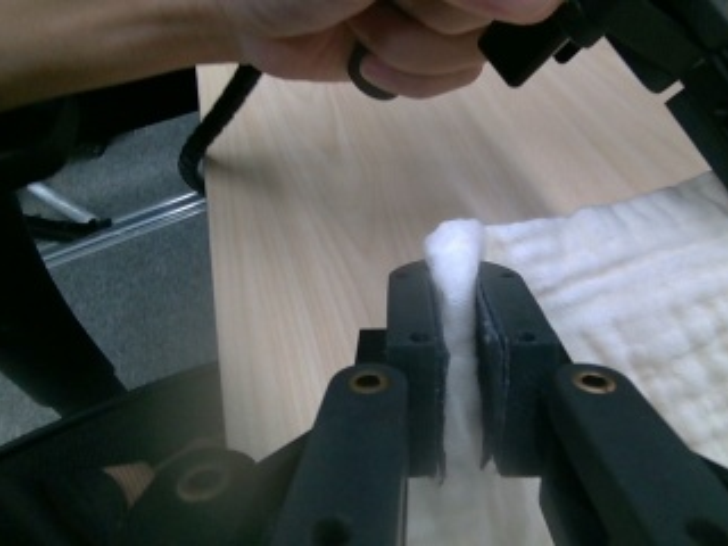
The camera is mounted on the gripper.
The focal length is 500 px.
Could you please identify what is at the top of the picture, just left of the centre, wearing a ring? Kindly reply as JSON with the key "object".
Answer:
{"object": "a person's hand"}
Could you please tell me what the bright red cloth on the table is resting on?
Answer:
The cloth is actually white rather than red, and it is resting on a light wooden surface.
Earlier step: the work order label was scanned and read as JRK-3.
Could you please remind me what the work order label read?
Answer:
JRK-3
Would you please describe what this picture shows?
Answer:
A black two-jawed gripper pinches part of a white cloth over a light wood table, with a person's hand near the top and a grey floor to the left.
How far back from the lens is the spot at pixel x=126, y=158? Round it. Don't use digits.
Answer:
one hundred forty-nine centimetres
